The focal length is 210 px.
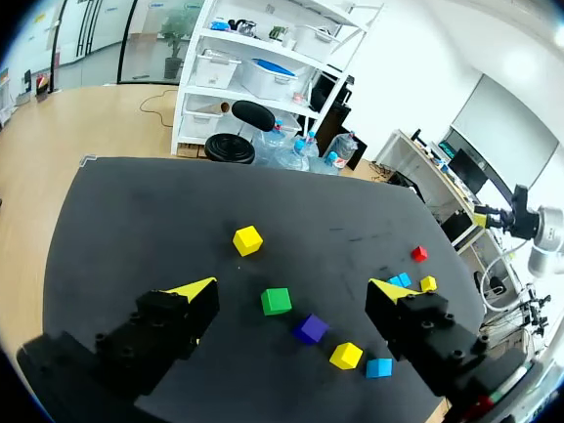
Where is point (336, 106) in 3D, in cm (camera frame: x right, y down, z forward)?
(49.3, -95.8, 166.5)

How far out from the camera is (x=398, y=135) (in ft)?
7.784

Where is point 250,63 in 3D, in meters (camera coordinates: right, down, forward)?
(-0.243, -1.080, 1.207)

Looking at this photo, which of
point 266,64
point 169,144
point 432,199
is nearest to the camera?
point 266,64

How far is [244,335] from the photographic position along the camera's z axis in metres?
0.225

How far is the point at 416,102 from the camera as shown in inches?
76.63

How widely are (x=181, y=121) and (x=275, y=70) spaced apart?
0.793 m

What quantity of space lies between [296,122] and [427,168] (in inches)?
85.61

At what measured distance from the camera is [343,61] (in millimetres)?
1641

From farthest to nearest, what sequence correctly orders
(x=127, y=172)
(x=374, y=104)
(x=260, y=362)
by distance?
(x=374, y=104) > (x=127, y=172) > (x=260, y=362)

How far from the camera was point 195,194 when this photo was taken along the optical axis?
0.344m

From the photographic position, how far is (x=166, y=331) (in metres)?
0.057

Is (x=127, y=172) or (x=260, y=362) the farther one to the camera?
(x=127, y=172)

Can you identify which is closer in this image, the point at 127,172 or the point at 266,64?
the point at 127,172

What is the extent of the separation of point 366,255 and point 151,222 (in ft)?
1.356

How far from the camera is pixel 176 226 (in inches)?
11.36

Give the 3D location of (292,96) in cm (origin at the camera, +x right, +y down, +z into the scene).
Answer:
(8.6, -102.4, 162.6)

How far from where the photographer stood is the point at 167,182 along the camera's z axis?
335 millimetres

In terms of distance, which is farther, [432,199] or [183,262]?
[432,199]

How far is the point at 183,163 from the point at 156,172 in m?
0.061

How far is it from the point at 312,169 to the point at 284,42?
0.975m

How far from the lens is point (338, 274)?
0.348 meters

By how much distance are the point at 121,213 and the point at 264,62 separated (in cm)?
156.6
